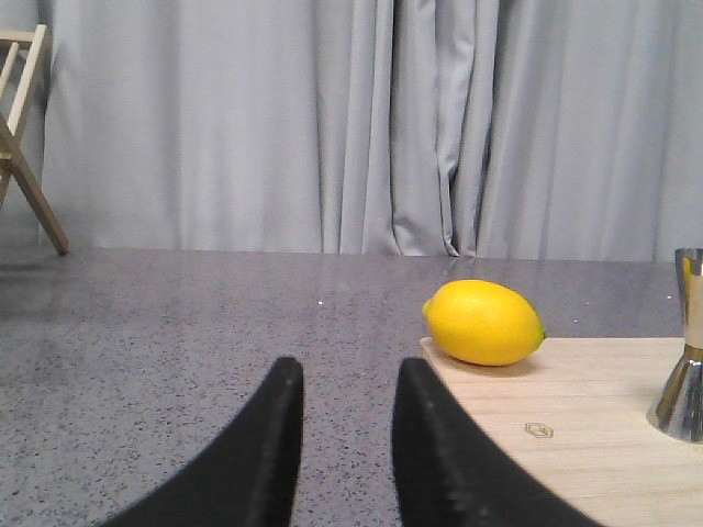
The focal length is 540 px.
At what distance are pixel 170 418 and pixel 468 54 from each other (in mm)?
591

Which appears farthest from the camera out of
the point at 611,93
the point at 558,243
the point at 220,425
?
the point at 558,243

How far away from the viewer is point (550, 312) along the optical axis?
61.6 cm

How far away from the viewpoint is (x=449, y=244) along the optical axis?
31.95 inches

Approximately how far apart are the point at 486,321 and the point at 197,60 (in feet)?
1.79

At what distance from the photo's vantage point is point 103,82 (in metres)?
0.69

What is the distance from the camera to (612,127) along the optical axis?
2.680ft

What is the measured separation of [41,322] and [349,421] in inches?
12.34

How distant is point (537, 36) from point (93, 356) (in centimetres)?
67.0

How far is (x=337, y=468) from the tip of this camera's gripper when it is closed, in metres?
0.23

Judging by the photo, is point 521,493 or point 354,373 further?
point 354,373

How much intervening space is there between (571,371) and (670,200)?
1.898 feet

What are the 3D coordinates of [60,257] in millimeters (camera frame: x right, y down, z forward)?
(-368, 20, 690)

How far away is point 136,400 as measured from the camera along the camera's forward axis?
1.248 feet

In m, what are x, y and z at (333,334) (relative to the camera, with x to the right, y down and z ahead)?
(-0.018, 0.088, 0.511)

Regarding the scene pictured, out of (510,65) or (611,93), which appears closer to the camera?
(510,65)

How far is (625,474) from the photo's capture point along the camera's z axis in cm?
30.4

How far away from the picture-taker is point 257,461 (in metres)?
0.07

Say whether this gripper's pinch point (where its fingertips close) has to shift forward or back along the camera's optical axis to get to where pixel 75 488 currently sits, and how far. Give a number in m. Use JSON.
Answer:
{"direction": "forward", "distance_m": 0.177}

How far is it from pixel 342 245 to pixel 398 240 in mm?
87

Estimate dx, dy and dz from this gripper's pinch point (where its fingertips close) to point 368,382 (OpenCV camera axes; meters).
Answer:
(0.013, 0.077, 0.306)

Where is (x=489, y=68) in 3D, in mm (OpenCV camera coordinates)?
(186, -234, 738)

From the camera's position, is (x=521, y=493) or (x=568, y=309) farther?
(x=568, y=309)

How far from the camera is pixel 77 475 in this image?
0.30 meters

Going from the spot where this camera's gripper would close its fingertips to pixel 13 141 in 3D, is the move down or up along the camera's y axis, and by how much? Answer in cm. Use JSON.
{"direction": "up", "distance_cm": 12.8}

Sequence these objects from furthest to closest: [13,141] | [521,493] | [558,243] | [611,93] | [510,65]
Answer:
[558,243] > [611,93] > [510,65] > [13,141] > [521,493]

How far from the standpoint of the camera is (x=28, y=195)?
0.59 metres
